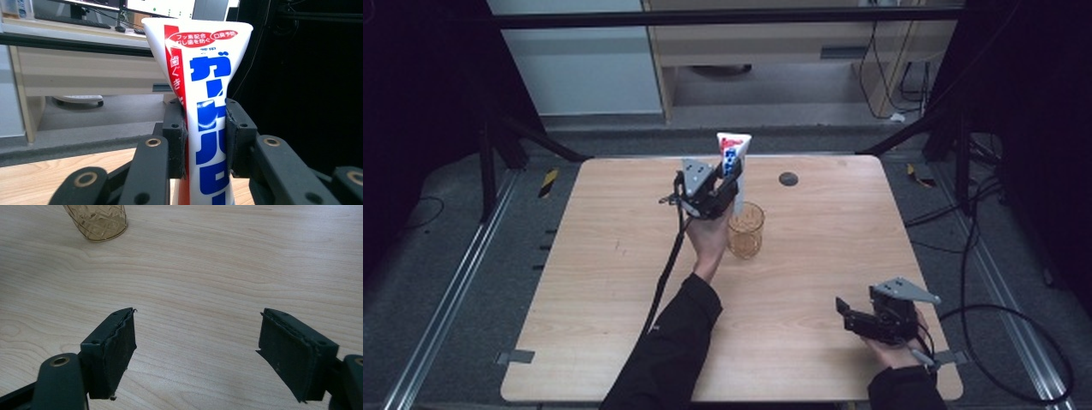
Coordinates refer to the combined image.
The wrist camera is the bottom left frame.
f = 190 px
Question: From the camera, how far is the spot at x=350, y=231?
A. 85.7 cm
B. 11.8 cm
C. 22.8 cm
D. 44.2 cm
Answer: C

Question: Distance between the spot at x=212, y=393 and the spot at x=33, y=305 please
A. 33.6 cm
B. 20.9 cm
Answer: B

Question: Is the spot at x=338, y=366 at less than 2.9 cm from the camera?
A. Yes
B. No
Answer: B

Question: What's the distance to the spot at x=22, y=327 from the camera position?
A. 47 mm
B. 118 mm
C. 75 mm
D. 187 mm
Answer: D

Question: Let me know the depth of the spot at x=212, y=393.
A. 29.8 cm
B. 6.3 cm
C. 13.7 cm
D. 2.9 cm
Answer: C

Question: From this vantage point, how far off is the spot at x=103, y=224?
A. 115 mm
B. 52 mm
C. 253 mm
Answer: C

